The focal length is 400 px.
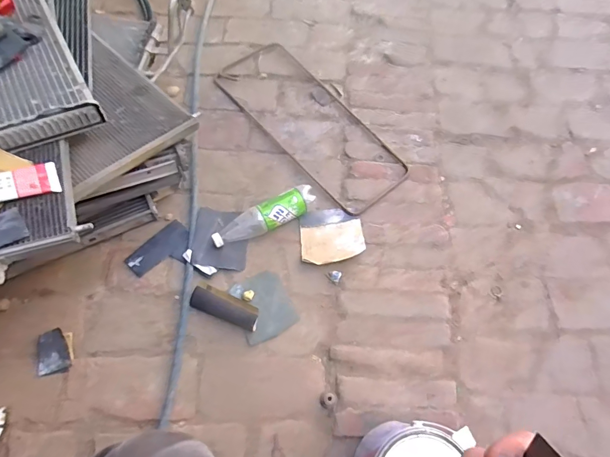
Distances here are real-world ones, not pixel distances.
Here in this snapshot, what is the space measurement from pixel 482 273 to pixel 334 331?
0.356 m

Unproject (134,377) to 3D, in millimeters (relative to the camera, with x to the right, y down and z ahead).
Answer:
(-313, 277, 737)

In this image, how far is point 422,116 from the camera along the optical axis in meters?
1.020

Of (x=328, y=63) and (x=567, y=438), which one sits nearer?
(x=567, y=438)

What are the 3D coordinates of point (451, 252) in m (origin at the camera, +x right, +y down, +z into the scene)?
(0.326, 0.053, 0.864)

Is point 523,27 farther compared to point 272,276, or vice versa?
point 523,27

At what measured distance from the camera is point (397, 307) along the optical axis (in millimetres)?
793

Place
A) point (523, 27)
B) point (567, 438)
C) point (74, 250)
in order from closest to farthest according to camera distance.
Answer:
point (567, 438)
point (74, 250)
point (523, 27)

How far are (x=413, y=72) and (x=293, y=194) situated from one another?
21.55 inches

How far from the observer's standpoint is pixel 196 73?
106.3 centimetres

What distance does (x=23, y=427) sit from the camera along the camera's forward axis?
69.5 centimetres

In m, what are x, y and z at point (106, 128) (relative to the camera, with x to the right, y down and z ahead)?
(-0.341, -0.171, 0.706)

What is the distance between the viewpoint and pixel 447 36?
1194mm

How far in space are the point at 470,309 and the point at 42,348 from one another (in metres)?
0.840

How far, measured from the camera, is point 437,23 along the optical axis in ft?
3.959

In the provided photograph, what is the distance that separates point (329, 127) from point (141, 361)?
0.681 metres

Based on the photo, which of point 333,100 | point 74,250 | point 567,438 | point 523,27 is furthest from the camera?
point 523,27

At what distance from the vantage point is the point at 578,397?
0.731m

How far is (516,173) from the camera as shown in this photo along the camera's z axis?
0.982m

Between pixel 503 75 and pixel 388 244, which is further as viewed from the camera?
pixel 503 75

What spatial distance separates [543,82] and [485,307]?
0.701 metres

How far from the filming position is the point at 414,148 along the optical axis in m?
0.984

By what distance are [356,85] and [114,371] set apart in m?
0.872
